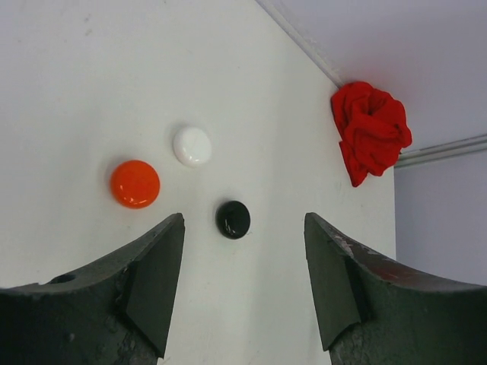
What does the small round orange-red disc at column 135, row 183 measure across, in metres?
0.048 metres
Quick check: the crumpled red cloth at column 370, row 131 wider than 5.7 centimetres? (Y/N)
Y
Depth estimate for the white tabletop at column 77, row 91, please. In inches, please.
11.1 inches
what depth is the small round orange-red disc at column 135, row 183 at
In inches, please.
11.4 inches
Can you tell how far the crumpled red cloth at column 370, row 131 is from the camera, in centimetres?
58.4 centimetres
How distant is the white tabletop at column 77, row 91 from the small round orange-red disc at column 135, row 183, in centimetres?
10.4 centimetres
